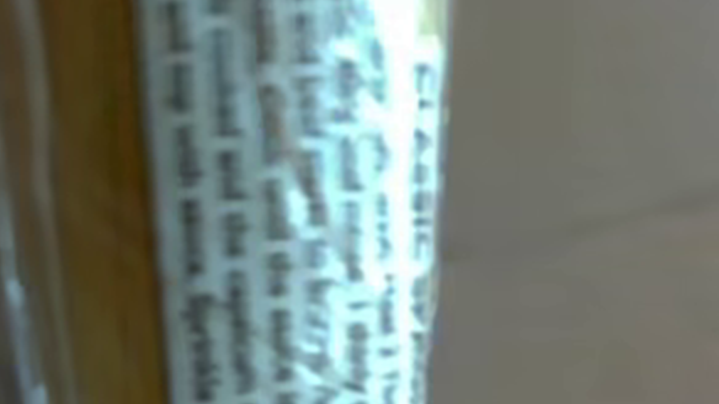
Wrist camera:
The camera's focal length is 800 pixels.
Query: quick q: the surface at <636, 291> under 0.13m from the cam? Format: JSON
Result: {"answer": false}
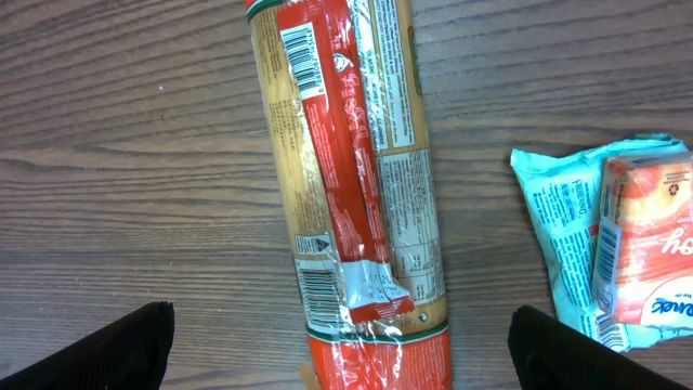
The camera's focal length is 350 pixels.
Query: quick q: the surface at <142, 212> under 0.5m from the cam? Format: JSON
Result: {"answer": true}
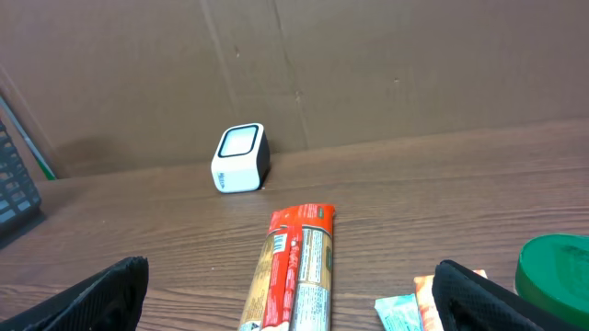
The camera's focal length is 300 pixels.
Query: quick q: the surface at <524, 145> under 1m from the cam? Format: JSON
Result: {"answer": true}
